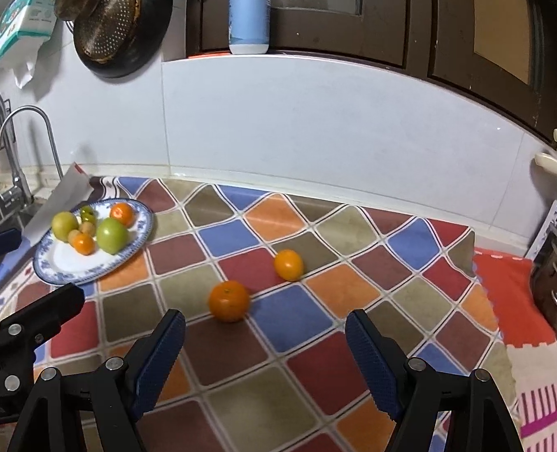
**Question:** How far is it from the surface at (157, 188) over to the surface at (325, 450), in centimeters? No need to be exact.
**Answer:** Around 44 cm

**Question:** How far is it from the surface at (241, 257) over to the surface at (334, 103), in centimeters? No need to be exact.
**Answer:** Around 24 cm

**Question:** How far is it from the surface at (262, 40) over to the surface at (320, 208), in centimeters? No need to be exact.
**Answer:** Around 26 cm

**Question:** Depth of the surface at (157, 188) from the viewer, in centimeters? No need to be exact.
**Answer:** Around 40 cm

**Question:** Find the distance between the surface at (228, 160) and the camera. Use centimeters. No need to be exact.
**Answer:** Around 39 cm

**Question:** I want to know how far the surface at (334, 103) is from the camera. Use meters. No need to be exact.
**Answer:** Around 0.31 m

